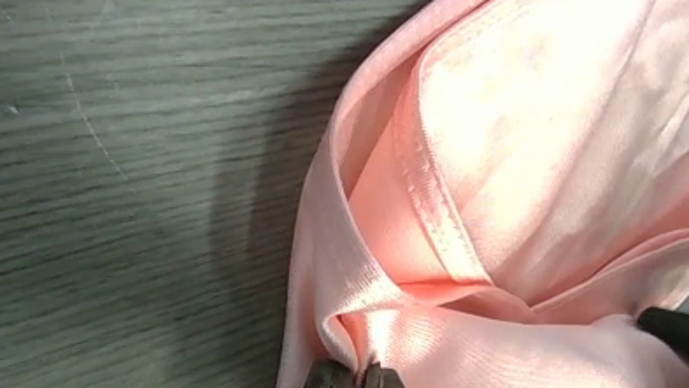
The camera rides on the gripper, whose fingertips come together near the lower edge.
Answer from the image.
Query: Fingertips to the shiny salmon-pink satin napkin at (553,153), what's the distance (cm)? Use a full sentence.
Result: Distance from the claw tips to the shiny salmon-pink satin napkin is estimated at 8.8 centimeters.
